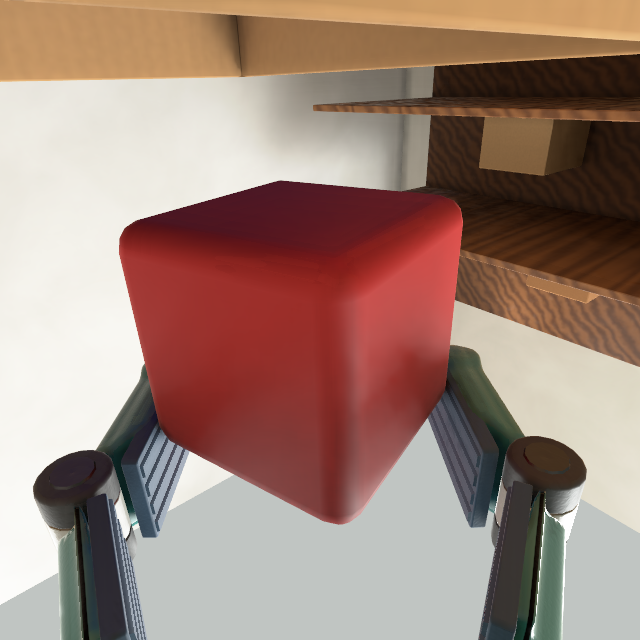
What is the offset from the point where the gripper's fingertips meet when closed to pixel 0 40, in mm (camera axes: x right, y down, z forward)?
(-172, -176, 121)

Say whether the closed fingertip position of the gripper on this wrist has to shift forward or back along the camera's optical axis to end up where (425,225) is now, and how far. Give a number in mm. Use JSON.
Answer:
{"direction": "back", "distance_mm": 47}

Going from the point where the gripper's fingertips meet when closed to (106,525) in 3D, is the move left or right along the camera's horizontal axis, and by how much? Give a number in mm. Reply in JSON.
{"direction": "left", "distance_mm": 36}

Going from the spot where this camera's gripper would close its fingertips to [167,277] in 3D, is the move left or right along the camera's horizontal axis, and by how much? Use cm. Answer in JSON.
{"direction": "left", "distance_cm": 2.5}

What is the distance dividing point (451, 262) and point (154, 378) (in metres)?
0.07

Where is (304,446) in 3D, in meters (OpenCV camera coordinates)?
(-0.003, 0.022, 0.082)

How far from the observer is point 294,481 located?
0.288 ft

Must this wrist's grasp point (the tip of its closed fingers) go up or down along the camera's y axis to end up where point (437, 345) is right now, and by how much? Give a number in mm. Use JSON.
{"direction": "up", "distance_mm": 18}

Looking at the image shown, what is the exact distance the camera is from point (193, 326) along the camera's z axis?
86mm

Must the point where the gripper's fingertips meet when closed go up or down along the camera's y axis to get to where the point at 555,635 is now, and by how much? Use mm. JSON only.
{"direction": "down", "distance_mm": 25}

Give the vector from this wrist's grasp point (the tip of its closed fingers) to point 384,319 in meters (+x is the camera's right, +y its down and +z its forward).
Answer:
(0.013, -0.024, -0.058)

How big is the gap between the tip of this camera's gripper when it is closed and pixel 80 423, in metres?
1.68

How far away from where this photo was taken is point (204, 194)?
1.58 m

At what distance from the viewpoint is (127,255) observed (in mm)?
89

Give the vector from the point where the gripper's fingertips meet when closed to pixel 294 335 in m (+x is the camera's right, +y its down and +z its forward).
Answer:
(-0.002, -0.021, -0.062)

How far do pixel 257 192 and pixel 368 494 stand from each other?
0.07m

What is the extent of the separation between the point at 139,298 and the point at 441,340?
0.07 metres

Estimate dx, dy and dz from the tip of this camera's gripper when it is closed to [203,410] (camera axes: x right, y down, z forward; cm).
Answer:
(-2.2, -0.5, -3.9)

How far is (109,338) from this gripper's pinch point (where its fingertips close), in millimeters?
1564

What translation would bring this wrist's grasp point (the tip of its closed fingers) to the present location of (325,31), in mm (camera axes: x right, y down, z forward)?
(5, -190, 136)
